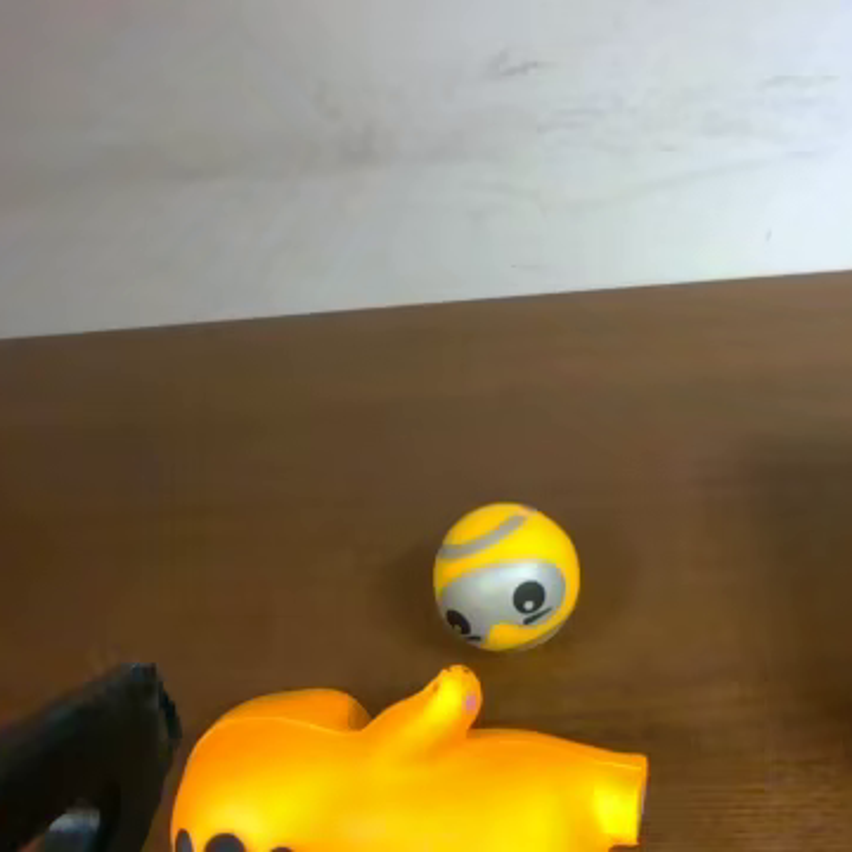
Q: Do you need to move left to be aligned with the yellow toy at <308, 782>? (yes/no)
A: yes
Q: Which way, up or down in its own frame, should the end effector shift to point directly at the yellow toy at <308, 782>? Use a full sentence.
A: In the tool frame, the vertical direction toward the yellow toy at <308, 782> is down.
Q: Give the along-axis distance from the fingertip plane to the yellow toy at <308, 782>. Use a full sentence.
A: For the fingertips to be even with the yellow toy at <308, 782>, the arm must advance 77 mm.
